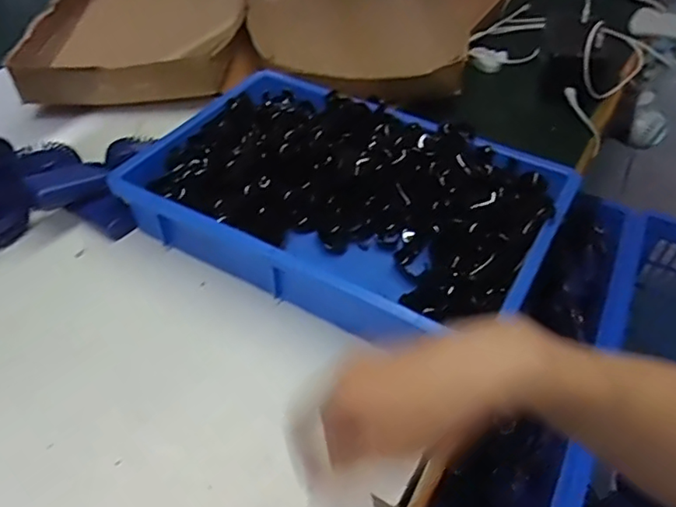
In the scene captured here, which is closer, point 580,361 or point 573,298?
point 580,361

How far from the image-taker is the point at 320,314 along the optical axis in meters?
0.581

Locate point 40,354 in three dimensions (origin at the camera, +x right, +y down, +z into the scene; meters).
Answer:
(-0.293, 0.100, 0.572)

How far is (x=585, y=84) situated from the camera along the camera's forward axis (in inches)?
35.49

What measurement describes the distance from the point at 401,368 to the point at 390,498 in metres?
0.196

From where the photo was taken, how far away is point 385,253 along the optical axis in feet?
2.123

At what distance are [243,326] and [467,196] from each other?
27.6 centimetres

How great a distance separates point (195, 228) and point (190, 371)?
0.483 ft

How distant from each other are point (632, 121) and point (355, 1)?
0.672 metres

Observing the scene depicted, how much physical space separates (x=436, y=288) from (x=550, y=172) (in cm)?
19.2

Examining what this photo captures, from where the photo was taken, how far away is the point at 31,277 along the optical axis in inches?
25.03

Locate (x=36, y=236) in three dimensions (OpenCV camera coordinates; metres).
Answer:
(-0.351, -0.019, 0.675)

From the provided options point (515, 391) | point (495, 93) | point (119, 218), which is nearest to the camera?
point (515, 391)

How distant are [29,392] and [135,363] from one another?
0.098 m

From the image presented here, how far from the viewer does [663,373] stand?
32.8 centimetres

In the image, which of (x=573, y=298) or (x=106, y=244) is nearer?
(x=106, y=244)

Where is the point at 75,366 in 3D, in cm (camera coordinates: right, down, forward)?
(-25.5, 11.0, 56.5)

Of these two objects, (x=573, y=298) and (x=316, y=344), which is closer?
(x=316, y=344)

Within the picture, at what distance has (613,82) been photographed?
3.403 feet

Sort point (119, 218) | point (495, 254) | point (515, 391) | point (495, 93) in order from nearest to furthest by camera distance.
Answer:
point (515, 391) < point (495, 254) < point (119, 218) < point (495, 93)

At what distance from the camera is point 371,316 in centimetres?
52.4

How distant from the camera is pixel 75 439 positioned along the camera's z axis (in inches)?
19.76

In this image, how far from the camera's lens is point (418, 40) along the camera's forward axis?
1.018 meters
